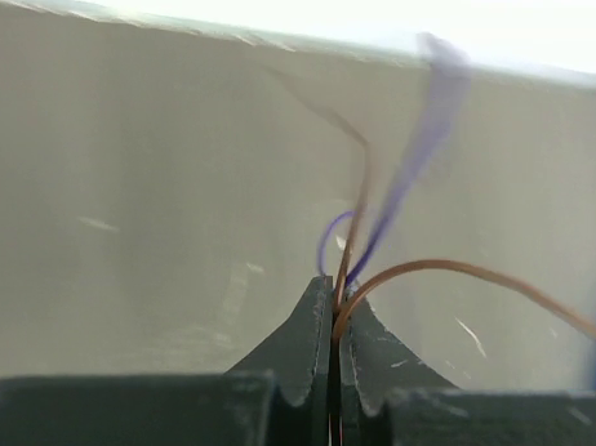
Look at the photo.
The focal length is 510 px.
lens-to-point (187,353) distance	23.4 cm
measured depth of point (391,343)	9.3 cm
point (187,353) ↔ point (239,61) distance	15.3 cm
